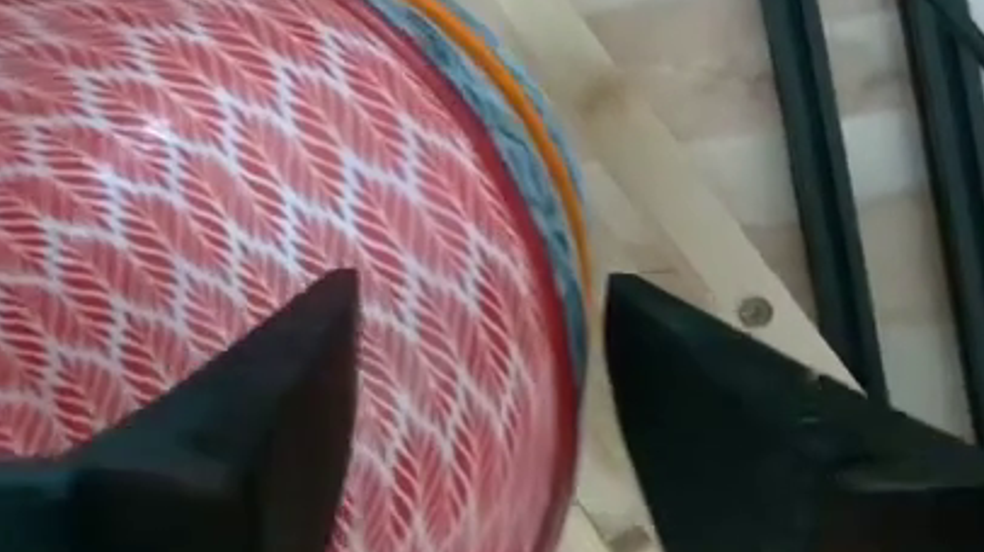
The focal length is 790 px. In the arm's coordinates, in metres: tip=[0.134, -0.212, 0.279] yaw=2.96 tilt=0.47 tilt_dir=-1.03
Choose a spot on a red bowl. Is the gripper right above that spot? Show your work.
Red bowl: pixel (66, 165)
Spot straight below the gripper: (590, 233)
Error right in the image ≈ -0.076 m
Error up in the image ≈ 0.020 m
Image right, in the arm's axes = (cos(yaw), sin(yaw)) = (cos(2.96), sin(2.96)) = (-0.984, 0.181)
Image up, in the arm's axes = (-sin(yaw), cos(yaw)) = (-0.181, -0.984)
Move = error right × image right + error up × image up = -0.076 × (-0.984, 0.181) + 0.020 × (-0.181, -0.984) = (0.071, -0.033) m
Goal = tip + move = (0.134, -0.212) + (0.071, -0.033) = (0.205, -0.245) m
Length of the move = √(0.071² + (-0.033)²) = 0.078 m
Lined up (within 0.02 m)? 0.078 ≥ 0.02, so no
